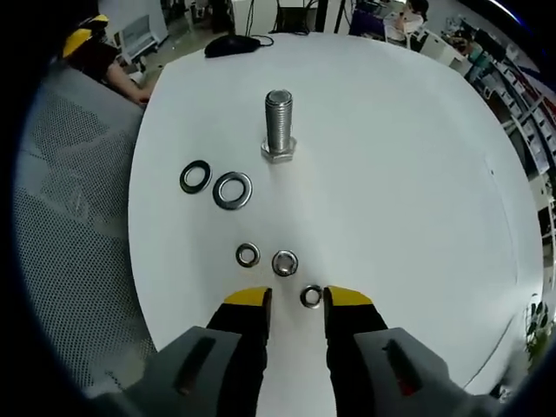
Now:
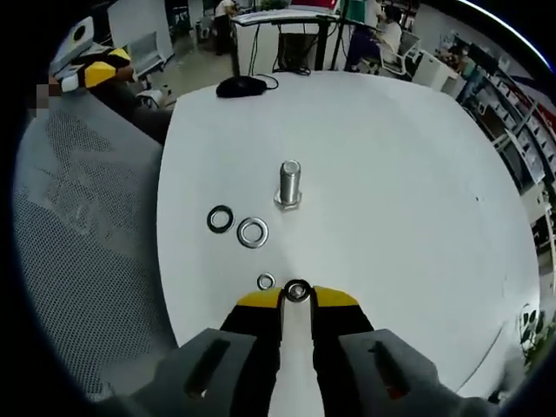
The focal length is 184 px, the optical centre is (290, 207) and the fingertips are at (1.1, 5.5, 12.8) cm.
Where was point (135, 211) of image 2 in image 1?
[117, 185]
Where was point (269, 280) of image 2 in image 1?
[251, 252]
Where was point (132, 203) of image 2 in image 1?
[115, 178]
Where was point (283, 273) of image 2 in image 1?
[269, 243]
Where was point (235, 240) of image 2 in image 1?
[211, 200]
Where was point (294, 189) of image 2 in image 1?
[285, 130]
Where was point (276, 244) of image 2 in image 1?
[262, 205]
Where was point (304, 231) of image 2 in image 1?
[298, 188]
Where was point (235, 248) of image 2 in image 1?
[211, 211]
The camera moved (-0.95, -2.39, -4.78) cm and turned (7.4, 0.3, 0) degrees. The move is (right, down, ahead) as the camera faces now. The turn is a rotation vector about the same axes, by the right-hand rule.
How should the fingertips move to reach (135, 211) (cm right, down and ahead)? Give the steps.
Same point in image 1: (117, 185)
Lens distortion: too large to triangulate
Depth ~ 19.6 cm
Right of the camera ~ -22.4 cm
Down from the camera ~ 0.5 cm
Offset = (right, down, depth) - fingertips = (-22.4, 0.5, 19.6) - (1.1, 5.5, 12.8) = (-23.5, -5.0, 6.8) cm
Would closing now pinch that exact spot? no
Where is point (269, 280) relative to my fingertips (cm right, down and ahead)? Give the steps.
Same point in image 1: (251, 252)
Lens distortion: small
With the camera's turn undone = (251, 252) rotated by (-7.4, -0.3, 0) degrees = (248, 278)
Parallax in x = 248 - 269 = -21 px
Pixels from centre = 248 - 290 = -42 px
Depth = (focal length * move right - pixels from centre * move ahead) / parallax = (184 * (-0.95) - (-42) * (-4.78)) / (-21) = (-174.8 - 200.76) / (-21) = -375.56 / (-21) = 17.9 cm
Right of the camera ~ -2.2 cm
Down from the camera ~ 7.5 cm
Offset = (right, down, depth) - fingertips = (-2.2, 7.5, 17.9) - (1.1, 5.5, 12.8) = (-3.3, 2.0, 5.1) cm
Would closing now pinch that exact spot? no
